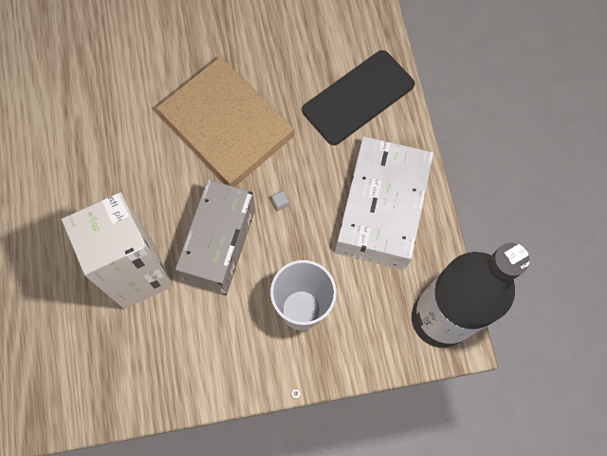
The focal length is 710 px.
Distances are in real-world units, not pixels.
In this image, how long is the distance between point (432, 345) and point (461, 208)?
1.048 metres

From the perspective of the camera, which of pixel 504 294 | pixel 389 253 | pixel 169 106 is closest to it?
pixel 504 294

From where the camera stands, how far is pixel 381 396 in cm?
174.6

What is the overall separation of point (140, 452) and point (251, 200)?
103.5 centimetres

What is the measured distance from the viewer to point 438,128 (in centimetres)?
196.3

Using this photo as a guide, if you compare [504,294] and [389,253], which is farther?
[389,253]

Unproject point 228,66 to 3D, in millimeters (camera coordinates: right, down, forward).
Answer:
(-106, -227, 988)

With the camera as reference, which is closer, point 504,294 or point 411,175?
point 504,294

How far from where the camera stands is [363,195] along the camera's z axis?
2.958 ft

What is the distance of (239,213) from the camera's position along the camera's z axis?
2.873 feet

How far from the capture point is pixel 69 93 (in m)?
0.999

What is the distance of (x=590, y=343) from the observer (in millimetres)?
1798

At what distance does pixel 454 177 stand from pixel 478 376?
52.9 cm

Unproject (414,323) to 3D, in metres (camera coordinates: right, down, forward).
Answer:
(0.141, 0.120, 0.897)

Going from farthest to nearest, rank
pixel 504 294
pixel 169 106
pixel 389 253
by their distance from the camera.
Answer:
pixel 169 106, pixel 389 253, pixel 504 294

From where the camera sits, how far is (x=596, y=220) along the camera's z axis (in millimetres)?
1895

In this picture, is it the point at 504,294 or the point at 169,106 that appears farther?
the point at 169,106

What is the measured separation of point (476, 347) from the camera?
907 millimetres

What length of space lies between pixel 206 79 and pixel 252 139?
0.369 feet

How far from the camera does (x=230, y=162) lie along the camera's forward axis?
0.945m

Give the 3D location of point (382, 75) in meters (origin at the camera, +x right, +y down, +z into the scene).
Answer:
(0.113, -0.217, 1.009)

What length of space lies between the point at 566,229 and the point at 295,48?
1.141 m

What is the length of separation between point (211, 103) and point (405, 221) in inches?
12.36
